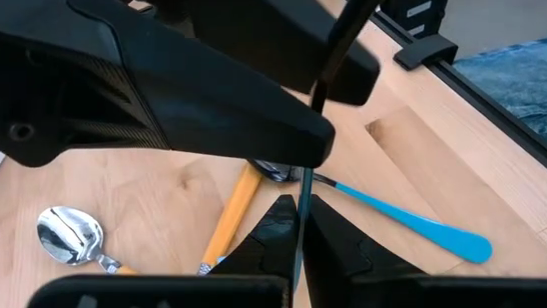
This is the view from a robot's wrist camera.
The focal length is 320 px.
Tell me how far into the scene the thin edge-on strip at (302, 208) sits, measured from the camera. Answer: 9.5 centimeters
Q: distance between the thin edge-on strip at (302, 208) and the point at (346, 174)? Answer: 17.6 centimeters
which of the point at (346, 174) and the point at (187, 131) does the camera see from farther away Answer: the point at (346, 174)
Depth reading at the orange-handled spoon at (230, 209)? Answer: 25.7 centimeters
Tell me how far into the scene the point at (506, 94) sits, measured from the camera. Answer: 49.6 centimeters
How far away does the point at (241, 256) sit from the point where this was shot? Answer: 6.5 centimeters
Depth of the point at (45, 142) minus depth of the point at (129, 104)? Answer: 2.1 centimeters
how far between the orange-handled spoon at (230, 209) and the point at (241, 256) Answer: 19.6 centimeters
